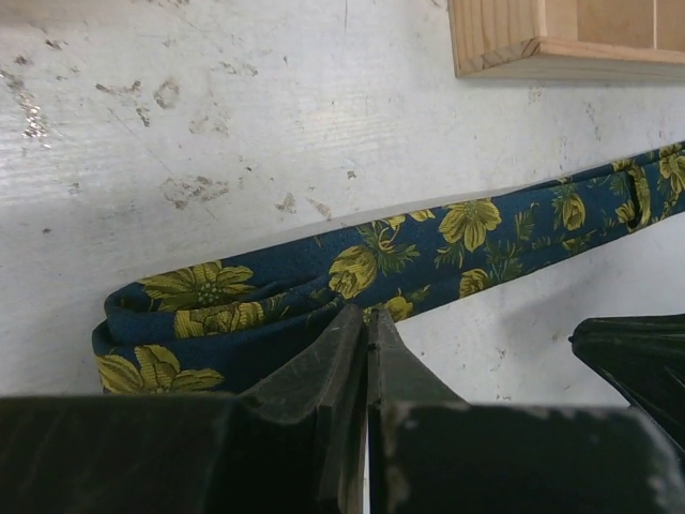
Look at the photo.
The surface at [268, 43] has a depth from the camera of 17.6 centimeters.
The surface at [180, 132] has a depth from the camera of 16.2 centimeters.
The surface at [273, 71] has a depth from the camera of 17.8 centimeters.
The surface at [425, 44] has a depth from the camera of 21.7 centimeters.
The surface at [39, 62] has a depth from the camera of 14.0 centimeters.
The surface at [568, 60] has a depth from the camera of 21.2 centimeters.
